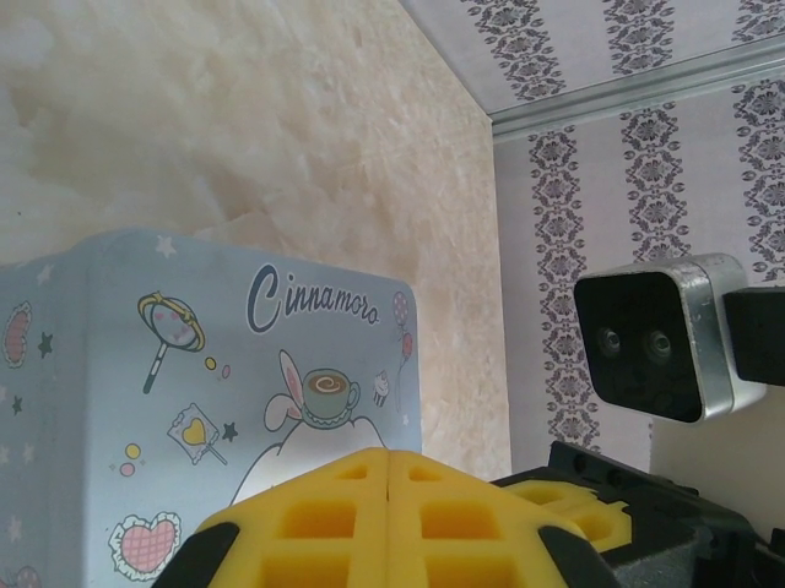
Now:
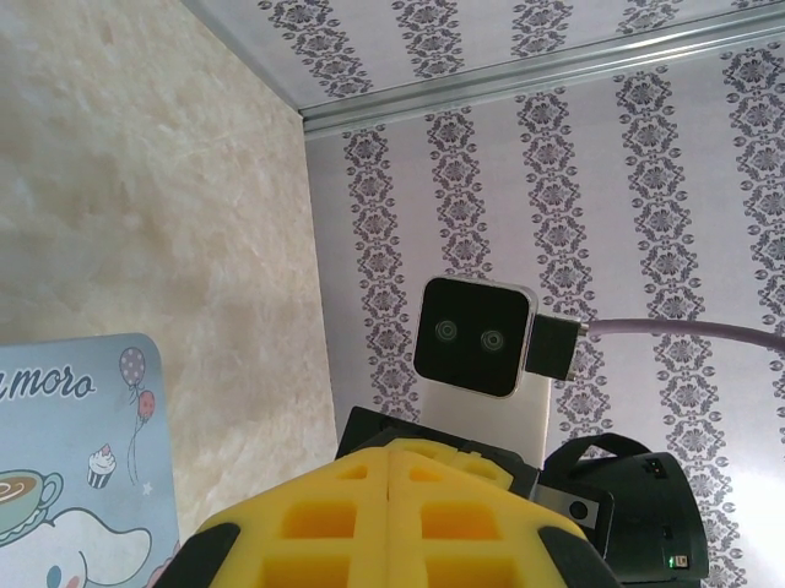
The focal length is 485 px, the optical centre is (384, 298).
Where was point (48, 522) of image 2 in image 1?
[351, 422]
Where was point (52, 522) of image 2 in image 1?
[353, 423]
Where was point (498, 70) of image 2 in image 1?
[712, 59]
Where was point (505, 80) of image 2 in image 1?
[721, 69]
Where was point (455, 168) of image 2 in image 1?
[653, 168]
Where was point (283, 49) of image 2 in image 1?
[483, 54]
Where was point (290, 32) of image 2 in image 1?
[492, 36]
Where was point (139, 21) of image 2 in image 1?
[379, 28]
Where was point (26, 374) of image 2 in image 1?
[343, 293]
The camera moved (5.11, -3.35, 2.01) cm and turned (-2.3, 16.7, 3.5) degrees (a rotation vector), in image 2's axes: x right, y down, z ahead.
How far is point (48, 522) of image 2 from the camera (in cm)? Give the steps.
In image 1: (351, 422)
Lens distortion: small
Corrected for the turn = (351, 422) rotated by (2.3, -16.7, -3.5) degrees = (211, 415)
Shift in x = 211 − 48 = 163 px
Pixels from centre = 211 − 384 = -173 px
Depth = (focal length × move right − pixels from centre × move ahead) / shift = (485 × 5.11 − (-173) × 2.01) / 163 = (2478.35 − (-347.73)) / 163 = 2826.08 / 163 = 17.3 cm
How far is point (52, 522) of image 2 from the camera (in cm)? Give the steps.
In image 1: (353, 423)
Lens distortion: small
Corrected for the turn = (353, 423) rotated by (2.3, -16.7, -3.5) degrees = (213, 416)
Shift in x = 213 − 52 = 161 px
Pixels from centre = 213 − 384 = -171 px
Depth = (focal length × move right − pixels from centre × move ahead) / shift = (485 × 5.11 − (-171) × 2.01) / 161 = (2478.35 − (-343.71)) / 161 = 2822.06 / 161 = 17.5 cm
